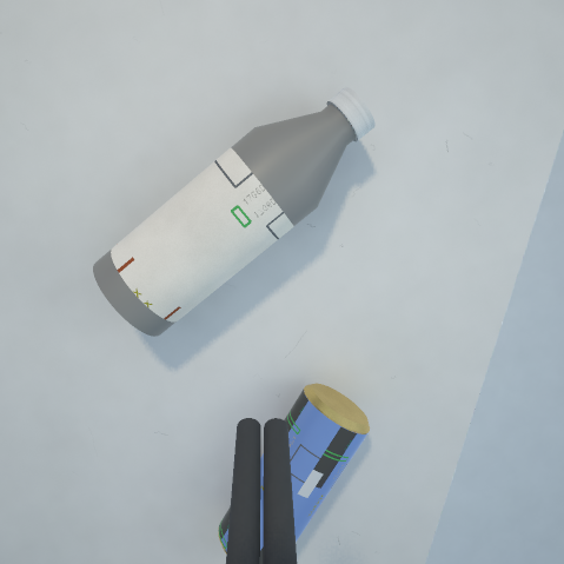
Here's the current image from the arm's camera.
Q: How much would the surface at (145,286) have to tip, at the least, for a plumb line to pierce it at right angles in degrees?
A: 0 degrees
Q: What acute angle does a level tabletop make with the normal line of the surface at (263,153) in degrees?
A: 60 degrees
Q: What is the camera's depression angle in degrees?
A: 78 degrees
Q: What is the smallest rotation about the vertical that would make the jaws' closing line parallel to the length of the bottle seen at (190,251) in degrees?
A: 39 degrees
